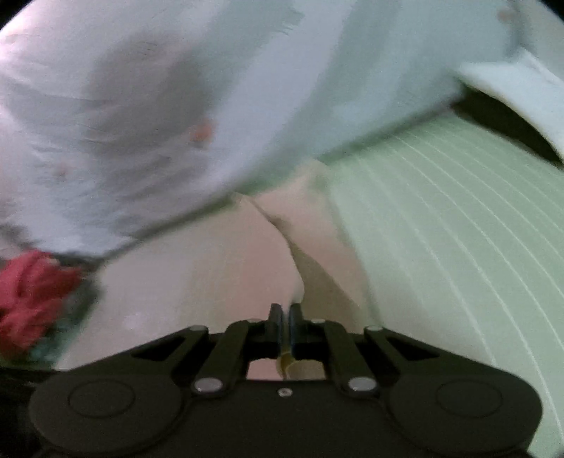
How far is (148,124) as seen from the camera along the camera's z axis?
45.6 centimetres

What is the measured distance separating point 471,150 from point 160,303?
630mm

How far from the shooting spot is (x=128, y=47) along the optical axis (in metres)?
0.349

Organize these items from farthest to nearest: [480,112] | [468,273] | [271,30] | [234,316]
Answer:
1. [480,112]
2. [271,30]
3. [234,316]
4. [468,273]

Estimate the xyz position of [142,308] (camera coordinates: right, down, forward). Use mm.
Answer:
(-254, 130, 409)

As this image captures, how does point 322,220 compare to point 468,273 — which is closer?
point 468,273

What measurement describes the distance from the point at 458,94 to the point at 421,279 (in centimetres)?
52.0

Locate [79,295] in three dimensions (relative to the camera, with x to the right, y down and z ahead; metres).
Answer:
(-0.470, 0.138, 0.454)

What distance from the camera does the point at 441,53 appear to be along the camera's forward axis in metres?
0.375

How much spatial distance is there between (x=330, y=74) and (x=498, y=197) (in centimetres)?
34.7

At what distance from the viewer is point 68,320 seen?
39.5cm

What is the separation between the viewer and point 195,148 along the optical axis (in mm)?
495

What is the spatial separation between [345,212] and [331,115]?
0.206 m

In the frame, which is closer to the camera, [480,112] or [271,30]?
[271,30]

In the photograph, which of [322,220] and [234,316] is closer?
[234,316]

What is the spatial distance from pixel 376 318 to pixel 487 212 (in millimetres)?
214

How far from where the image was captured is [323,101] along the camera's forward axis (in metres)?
0.436

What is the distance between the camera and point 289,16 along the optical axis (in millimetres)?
332

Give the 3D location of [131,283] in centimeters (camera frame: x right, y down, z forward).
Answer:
(-33.1, 10.4, 49.3)

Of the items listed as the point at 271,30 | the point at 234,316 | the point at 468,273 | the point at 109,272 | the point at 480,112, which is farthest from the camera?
the point at 109,272

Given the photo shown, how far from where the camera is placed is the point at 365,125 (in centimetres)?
48.2

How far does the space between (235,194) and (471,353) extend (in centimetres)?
50.3

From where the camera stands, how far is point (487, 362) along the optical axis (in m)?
0.153
